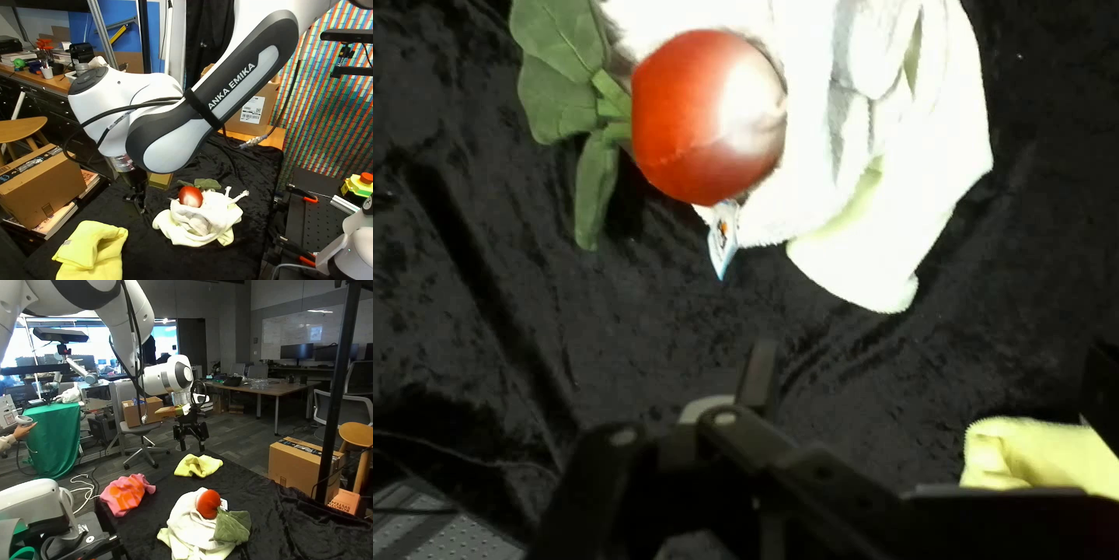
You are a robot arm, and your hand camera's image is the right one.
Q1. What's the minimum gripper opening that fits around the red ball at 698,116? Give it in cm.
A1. Approx. 7.1cm

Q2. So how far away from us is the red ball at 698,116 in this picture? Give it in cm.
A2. Approx. 25.8cm

